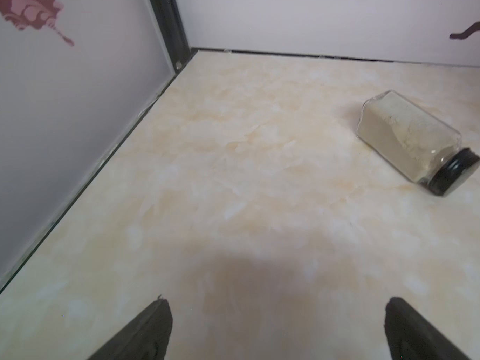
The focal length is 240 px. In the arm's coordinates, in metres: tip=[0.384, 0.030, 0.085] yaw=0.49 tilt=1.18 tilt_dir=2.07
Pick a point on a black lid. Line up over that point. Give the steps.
Black lid: pixel (454, 172)
Where the gripper would land: (277, 345)
Error right in the image ≈ 0.145 m
Error up in the image ≈ 0.105 m
Image right, in the arm's axes = (cos(yaw), sin(yaw)) = (cos(0.49), sin(0.49)) = (0.882, 0.471)
Image up, in the arm's axes = (-sin(yaw), cos(yaw)) = (-0.471, 0.882)
Move = error right × image right + error up × image up = 0.145 × (0.882, 0.471) + 0.105 × (-0.471, 0.882) = (0.078, 0.161) m
Goal = tip + move = (0.384, 0.030) + (0.078, 0.161) = (0.462, 0.191) m
Length of the move = √(0.078² + 0.161²) = 0.179 m
Lined up to begin with (within 0.02 m)? 0.179 ≥ 0.02, so no
